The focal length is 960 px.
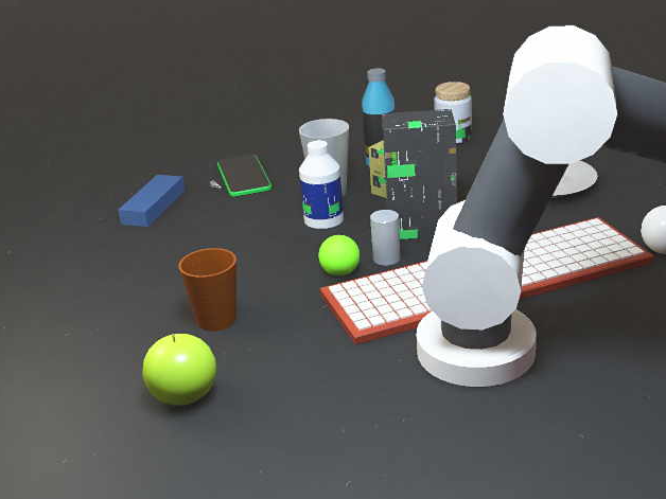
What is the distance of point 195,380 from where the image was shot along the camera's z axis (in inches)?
42.18

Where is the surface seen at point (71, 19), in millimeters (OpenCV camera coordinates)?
(-729, -641, 2682)

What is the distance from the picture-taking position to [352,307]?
1.232 m

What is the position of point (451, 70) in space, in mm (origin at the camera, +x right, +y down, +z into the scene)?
(254, -384, 2062)

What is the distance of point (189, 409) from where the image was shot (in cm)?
110.0

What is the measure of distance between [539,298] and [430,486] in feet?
1.238

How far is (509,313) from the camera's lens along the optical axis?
104.7cm

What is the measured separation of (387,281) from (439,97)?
0.511 m

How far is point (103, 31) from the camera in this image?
2550mm

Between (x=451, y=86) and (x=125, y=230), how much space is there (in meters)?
0.618

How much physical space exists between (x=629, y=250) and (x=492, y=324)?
344 millimetres

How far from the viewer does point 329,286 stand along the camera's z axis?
1.288 metres

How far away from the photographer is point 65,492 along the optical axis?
995mm

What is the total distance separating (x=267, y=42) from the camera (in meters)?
2.343

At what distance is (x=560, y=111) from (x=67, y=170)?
1.077 m

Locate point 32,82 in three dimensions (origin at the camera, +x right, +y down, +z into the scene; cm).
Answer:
(-69.1, -38.5, 221.2)

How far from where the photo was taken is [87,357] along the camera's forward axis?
47.59 inches

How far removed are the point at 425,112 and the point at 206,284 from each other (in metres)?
0.417
